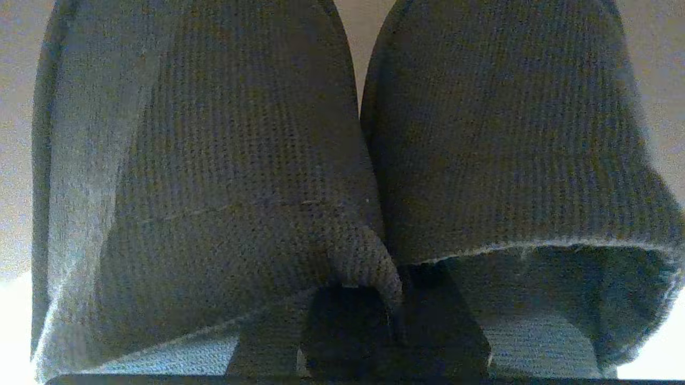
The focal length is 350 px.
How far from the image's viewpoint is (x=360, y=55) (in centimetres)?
18.4

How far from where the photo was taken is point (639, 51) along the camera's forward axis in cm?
17.3

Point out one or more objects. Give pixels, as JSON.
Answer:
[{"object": "slippers", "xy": [214, 160]}]
